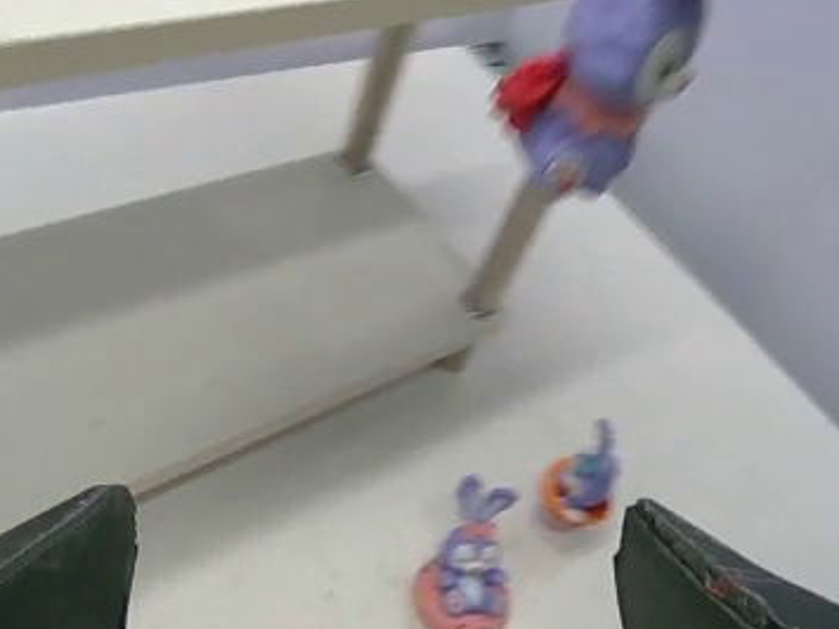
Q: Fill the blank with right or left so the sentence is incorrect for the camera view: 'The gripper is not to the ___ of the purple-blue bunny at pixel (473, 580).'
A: Left.
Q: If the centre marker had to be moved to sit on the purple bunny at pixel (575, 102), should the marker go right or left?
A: Right.
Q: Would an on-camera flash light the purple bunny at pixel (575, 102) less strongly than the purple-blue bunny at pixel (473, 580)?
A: No.
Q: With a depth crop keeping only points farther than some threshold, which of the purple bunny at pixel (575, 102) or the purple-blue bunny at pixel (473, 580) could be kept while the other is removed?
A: The purple-blue bunny.
